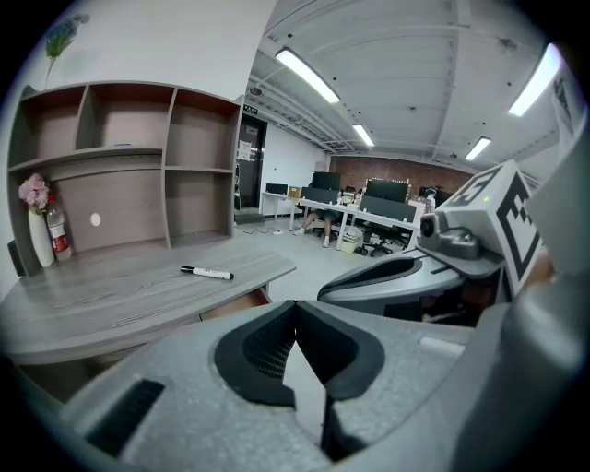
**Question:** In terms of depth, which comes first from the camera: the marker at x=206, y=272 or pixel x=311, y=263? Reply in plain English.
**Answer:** The nearer one is the marker at x=206, y=272.

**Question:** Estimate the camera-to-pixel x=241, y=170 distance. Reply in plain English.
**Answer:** I'd say 3.28 m.

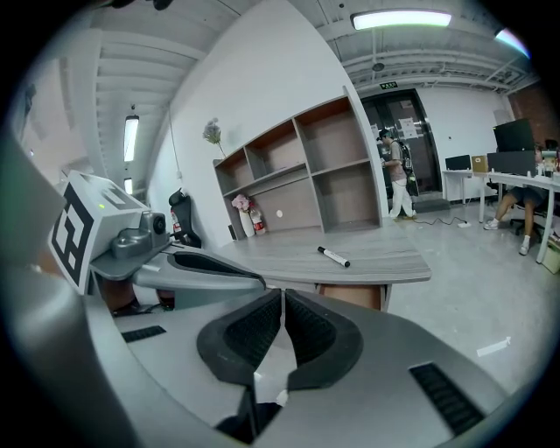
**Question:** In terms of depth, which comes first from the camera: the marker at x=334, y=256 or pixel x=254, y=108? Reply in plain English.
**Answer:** The nearer one is the marker at x=334, y=256.

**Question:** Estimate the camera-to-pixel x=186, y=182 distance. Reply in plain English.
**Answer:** I'd say 1.38 m.

